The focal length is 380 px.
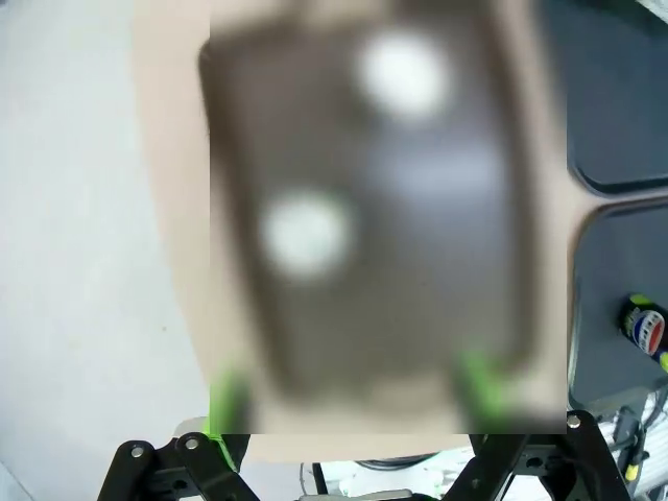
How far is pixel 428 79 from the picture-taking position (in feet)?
1.009

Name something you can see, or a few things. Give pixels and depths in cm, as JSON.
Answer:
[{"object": "slim black Pepsi can", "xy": [644, 327], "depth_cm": 30.8}]

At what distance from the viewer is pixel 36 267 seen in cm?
39.9

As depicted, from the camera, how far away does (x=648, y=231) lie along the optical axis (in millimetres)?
330

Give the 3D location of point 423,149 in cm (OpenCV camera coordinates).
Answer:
(7.4, -11.0, 32.7)

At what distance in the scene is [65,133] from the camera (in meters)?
0.342

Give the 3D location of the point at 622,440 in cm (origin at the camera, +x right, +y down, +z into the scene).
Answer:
(61.2, 37.2, 59.9)

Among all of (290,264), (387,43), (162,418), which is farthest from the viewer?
(162,418)

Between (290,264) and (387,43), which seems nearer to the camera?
(387,43)

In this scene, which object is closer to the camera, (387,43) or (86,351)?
(387,43)

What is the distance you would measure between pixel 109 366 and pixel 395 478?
0.492 meters

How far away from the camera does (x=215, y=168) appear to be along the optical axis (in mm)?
342

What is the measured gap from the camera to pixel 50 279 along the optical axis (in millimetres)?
402

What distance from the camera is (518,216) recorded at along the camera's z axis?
339mm

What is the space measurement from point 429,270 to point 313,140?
16.6cm

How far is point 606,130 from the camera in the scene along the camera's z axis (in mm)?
305

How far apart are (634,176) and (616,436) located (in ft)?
1.968

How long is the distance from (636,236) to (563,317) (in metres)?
0.130
